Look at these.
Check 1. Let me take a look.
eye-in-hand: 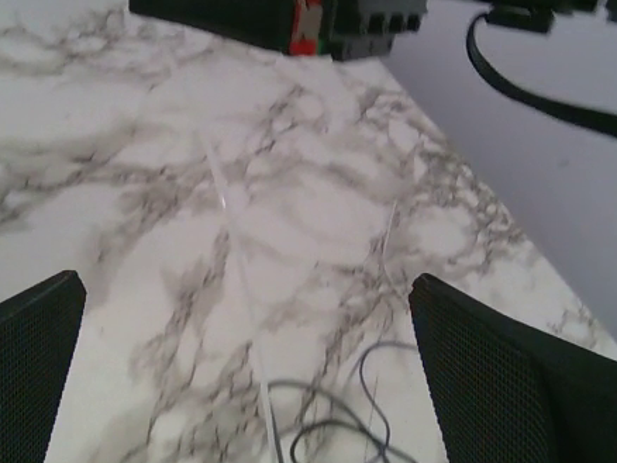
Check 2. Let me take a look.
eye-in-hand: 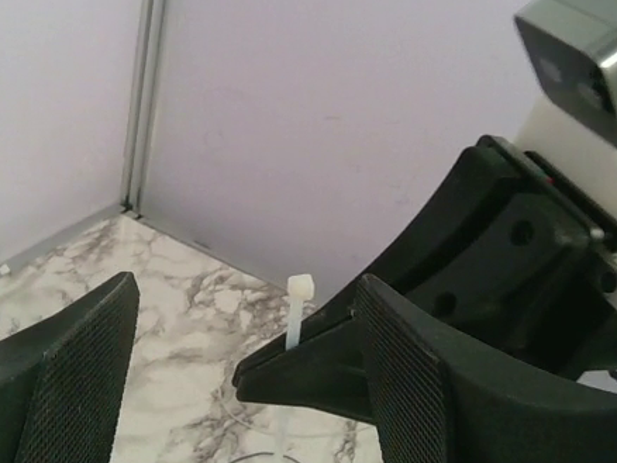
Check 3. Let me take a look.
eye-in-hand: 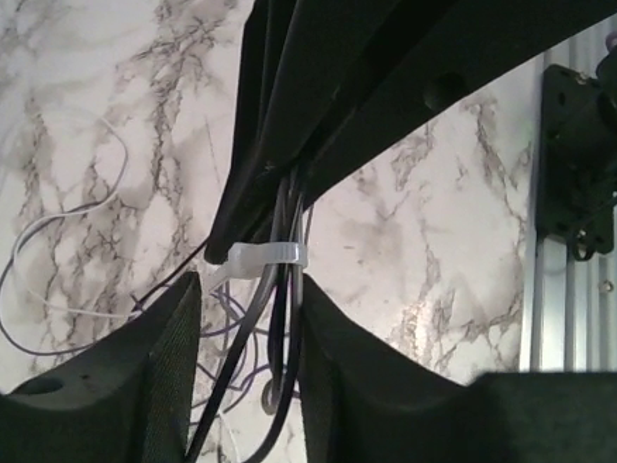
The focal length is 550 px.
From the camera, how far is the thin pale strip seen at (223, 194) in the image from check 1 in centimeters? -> 38.6 cm
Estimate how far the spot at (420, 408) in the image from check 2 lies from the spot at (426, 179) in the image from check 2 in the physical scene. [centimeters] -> 71.4 cm
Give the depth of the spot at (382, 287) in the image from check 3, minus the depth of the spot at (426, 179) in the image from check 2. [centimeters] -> -35.1 cm
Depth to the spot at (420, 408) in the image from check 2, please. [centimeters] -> 9.8 cm
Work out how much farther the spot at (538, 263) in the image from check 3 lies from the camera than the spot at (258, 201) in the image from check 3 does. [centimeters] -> 34.6 cm
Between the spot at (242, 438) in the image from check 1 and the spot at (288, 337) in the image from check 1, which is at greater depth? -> the spot at (288, 337) in the image from check 1
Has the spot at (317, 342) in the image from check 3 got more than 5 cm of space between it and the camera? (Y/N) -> Y
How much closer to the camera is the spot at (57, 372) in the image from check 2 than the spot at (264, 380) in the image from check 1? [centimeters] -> 23.7 cm
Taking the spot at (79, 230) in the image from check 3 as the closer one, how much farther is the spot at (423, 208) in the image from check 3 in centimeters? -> 9.1 cm
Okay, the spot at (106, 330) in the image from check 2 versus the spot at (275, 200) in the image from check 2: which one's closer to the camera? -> the spot at (106, 330) in the image from check 2
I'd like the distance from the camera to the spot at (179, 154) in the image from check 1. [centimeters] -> 38.1 cm
